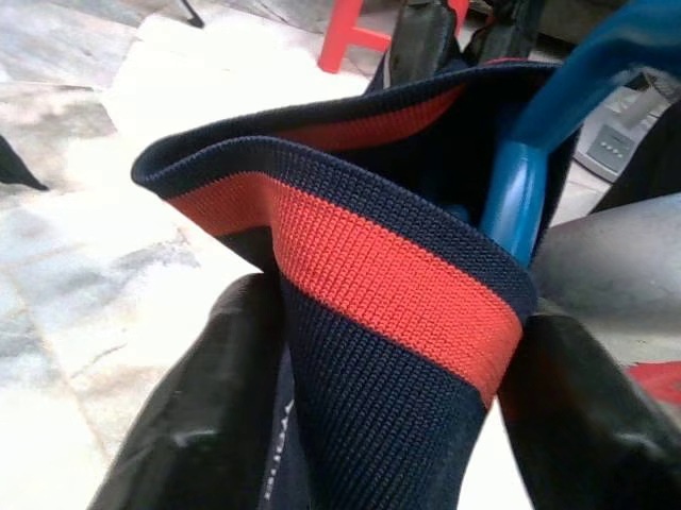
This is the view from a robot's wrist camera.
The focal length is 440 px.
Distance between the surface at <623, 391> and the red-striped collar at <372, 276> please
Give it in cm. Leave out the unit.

4.0

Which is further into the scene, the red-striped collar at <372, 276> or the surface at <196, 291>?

surface at <196, 291>

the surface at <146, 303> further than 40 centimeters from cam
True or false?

true

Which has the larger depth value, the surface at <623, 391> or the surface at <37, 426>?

surface at <37, 426>

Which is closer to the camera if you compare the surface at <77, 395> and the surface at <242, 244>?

surface at <242, 244>

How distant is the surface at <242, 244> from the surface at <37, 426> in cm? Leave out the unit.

79.1

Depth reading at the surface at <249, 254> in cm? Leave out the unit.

9.0

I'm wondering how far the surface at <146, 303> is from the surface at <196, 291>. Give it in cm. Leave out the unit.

9.0

